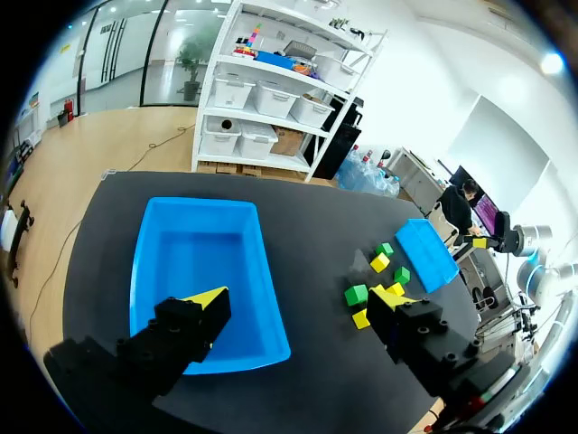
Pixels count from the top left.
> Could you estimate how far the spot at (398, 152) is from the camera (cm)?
256.7 cm, roughly.
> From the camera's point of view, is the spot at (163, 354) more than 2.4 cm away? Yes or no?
yes
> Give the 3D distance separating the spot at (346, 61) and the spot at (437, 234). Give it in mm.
That's roughly 1827 mm.
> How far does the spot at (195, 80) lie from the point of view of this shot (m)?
1.789 m from the camera.
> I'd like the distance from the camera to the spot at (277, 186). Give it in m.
0.465 m from the camera.
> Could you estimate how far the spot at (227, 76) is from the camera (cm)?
The depth is 106.7 cm.
